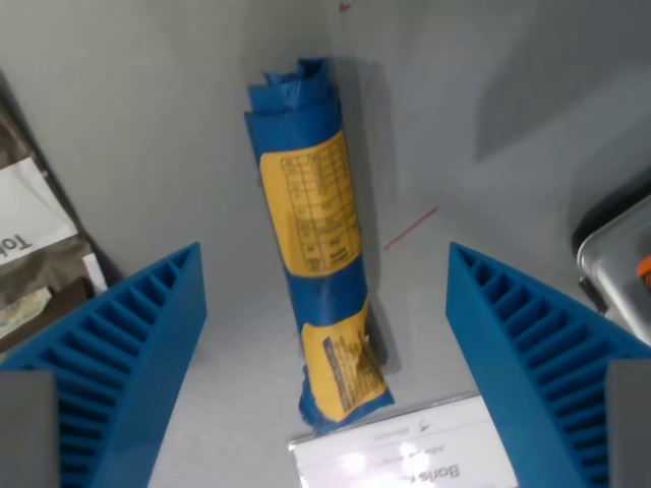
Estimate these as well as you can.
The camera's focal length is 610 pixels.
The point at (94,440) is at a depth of 0.10 m.
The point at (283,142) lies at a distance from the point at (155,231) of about 0.08 m.
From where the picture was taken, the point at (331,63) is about 0.24 m away.
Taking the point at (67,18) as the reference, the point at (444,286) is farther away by 0.04 m.
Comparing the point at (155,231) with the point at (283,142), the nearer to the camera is the point at (283,142).
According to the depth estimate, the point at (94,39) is 0.23 m from the camera.
